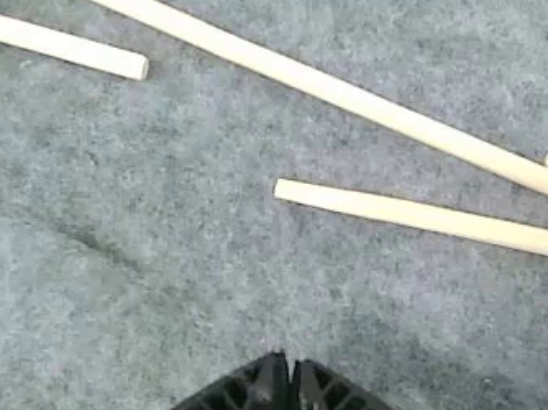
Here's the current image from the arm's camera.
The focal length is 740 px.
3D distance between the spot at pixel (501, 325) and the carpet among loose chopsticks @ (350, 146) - 53 millimetres.
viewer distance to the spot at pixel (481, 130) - 173 millimetres.
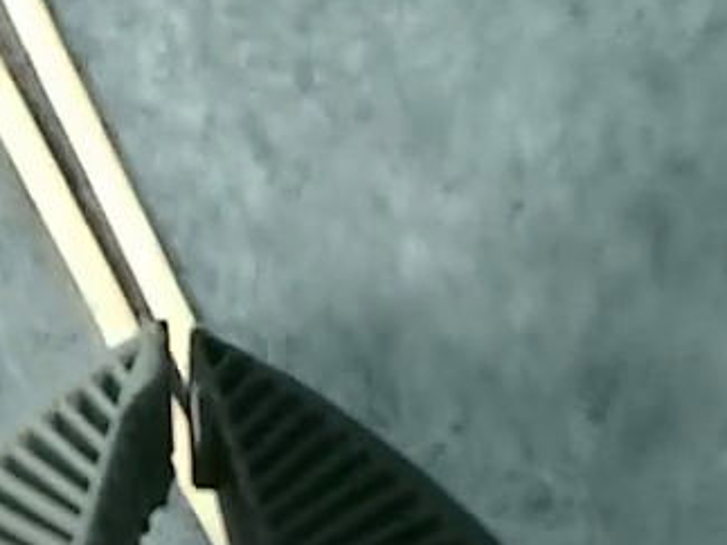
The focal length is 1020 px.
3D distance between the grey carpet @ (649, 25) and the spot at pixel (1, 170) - 94 millimetres.
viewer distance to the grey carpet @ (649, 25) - 147 millimetres.
